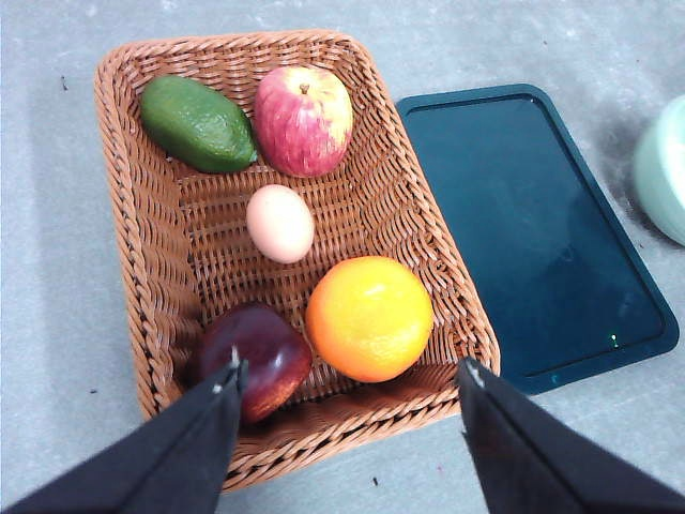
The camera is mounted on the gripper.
Q: Which way should the camera pan to push the basket at <191, 262> further from the centre of the view, right or left?
A: Right
Q: In a horizontally mirrored copy of this shot, the orange at <369, 311> sits on which side of the dark maroon apple at <264, 339>, right or left?
A: Left
Q: If the image is given a quarter turn clockwise, would the dark maroon apple at <264, 339> end up above or below the orange at <369, 311>?
A: Above
